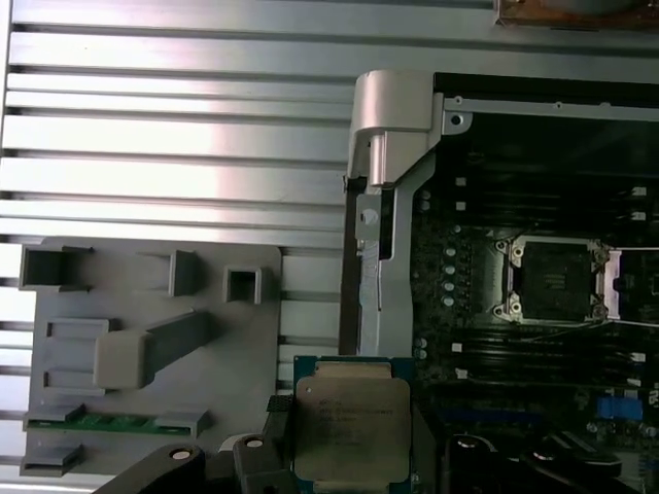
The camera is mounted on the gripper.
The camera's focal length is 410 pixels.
Checking: how far is point x=200, y=275 from my camera right now?
36.3 centimetres

how far is the green memory stick at x=113, y=421 from point x=212, y=360 in real life
9.4 centimetres

distance from camera to point x=451, y=214?
34.5 centimetres

Checking: how far is the green memory stick at x=113, y=421 from my camera right now?
34.3 centimetres

